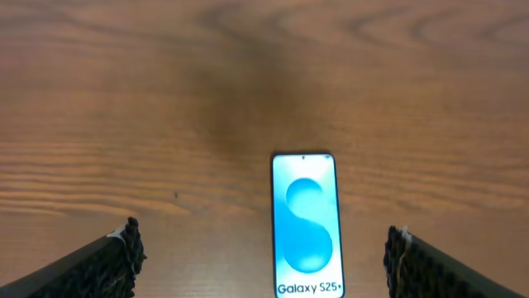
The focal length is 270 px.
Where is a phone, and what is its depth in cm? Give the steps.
Location: (306, 209)
Opposite edges: (273, 226), (339, 224)
Apparent size = sqrt((339 - 273)^2 + (226 - 224)^2) = 66 px
Real size: about 7.4 cm
Depth = focal length * real size / apparent size = 270 * 7.4 / 66 = 30.3 cm
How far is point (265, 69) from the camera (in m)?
0.345
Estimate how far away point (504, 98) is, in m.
0.362
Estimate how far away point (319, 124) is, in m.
0.333
